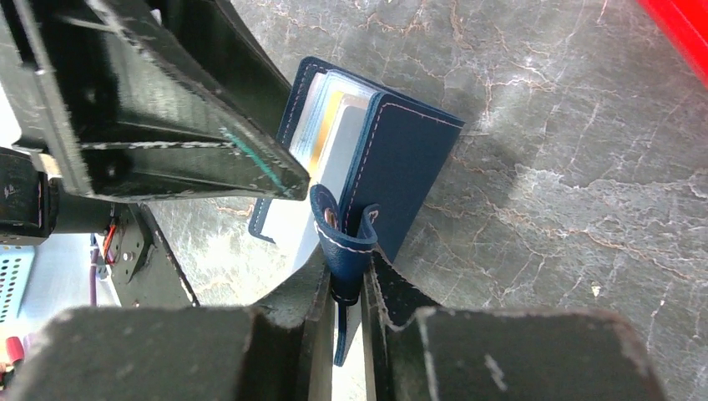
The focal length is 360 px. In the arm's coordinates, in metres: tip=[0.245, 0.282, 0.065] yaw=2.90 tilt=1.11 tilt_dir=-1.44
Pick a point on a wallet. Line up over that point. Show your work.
Wallet: at (370, 139)
Going straight down, the gripper lands at: (413, 240)
Offset right in the image ≈ 0.027 m (as if seen from straight overhead; perspective puts the point's pixel left of the landing spot)
Offset up in the image ≈ 0.034 m
Image right, in the arm's axes = (cos(yaw), sin(yaw)) = (cos(2.90), sin(2.90)) = (-0.971, 0.239)
Image up, in the arm's axes = (-sin(yaw), cos(yaw)) = (-0.239, -0.971)
Move = offset right × image right + offset up × image up = 0.027 × (-0.971, 0.239) + 0.034 × (-0.239, -0.971) = (-0.034, -0.027) m
New position = tip + move = (0.245, 0.282) + (-0.034, -0.027) = (0.211, 0.255) m
Distance to move = √((-0.034)² + (-0.027)²) = 0.043 m
Lined up already (within 0.02 m)? 0.043 ≥ 0.02, so no
